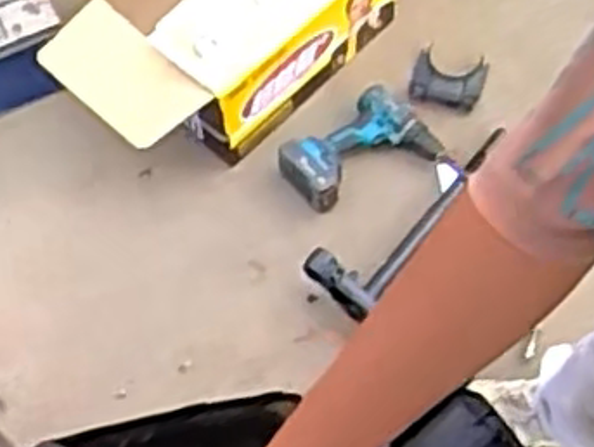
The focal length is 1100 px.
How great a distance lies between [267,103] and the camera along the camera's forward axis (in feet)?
5.714

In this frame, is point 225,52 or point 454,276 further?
point 225,52

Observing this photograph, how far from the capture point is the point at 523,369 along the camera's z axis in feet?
5.265

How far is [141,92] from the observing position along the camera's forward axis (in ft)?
5.372

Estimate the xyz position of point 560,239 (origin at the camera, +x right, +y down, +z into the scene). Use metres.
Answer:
(0.130, 0.008, 0.546)

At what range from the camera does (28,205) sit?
1.821m

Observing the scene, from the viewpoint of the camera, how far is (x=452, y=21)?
74.46 inches

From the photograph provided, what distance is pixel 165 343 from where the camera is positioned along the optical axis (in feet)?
5.747

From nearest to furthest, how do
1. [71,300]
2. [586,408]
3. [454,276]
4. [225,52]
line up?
[454,276] < [586,408] < [225,52] < [71,300]

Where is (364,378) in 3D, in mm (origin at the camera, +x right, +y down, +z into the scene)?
(34, 79, 561)

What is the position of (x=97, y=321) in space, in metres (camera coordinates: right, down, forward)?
(-0.322, 0.158, 1.774)

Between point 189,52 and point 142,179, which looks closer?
point 189,52

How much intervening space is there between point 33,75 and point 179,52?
0.292m

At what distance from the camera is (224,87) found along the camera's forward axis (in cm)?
163.5

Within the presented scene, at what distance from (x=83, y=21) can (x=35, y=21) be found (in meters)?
0.107

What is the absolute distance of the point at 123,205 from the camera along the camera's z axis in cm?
180.9

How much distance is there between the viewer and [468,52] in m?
1.858

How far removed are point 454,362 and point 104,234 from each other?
130.8 cm

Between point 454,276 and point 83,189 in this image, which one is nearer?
point 454,276

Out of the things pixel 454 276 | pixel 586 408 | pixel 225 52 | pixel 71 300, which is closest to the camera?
pixel 454 276

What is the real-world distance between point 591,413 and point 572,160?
2.068 feet

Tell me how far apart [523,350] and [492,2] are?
2.075ft

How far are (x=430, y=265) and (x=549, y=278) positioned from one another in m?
0.060
